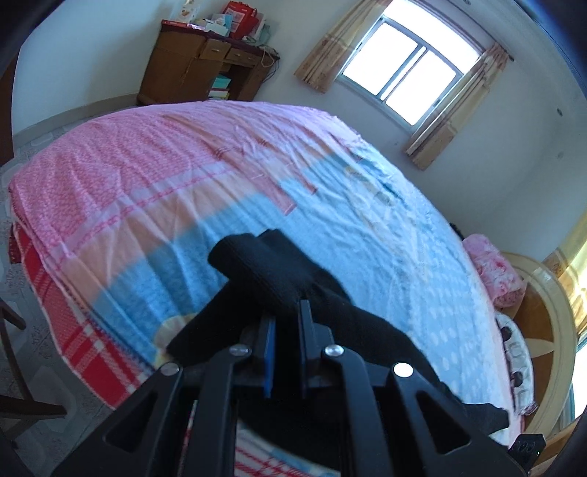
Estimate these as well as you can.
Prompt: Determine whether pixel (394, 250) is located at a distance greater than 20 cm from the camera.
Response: Yes.

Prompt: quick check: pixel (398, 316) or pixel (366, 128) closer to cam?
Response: The nearer one is pixel (398, 316).

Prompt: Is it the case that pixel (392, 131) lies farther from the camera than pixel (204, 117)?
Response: Yes.

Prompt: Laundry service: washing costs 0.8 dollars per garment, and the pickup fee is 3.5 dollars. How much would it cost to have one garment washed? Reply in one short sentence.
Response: Washing one garment would cost 0.8 dollars.

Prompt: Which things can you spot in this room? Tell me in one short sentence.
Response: I can see a bed with a colourful sheet, dark clothing, pillows, a wooden desk, a window and curtains.

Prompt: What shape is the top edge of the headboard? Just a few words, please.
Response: Curved, like an arch

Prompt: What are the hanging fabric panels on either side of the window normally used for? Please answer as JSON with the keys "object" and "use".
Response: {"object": "curtains", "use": "covering a window to block light and give privacy"}

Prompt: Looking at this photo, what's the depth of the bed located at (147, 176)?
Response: Roughly 19.5 cm from the viewpoint.

